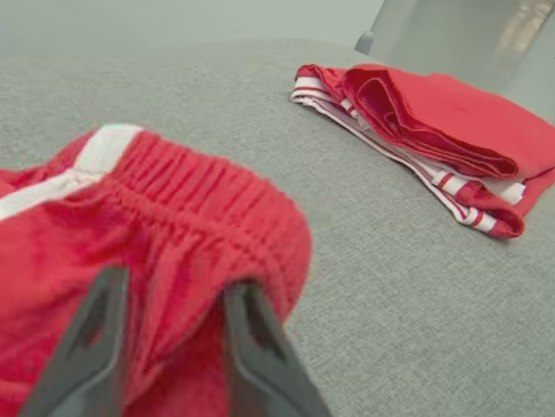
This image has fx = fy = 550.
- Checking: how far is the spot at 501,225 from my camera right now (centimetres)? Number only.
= 35.9
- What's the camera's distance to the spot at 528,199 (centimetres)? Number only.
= 40.6
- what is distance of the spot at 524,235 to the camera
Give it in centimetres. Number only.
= 38.1
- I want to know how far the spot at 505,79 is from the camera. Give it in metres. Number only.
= 2.382
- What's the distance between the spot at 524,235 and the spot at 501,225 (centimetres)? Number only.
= 3.2
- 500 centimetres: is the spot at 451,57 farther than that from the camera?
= No.
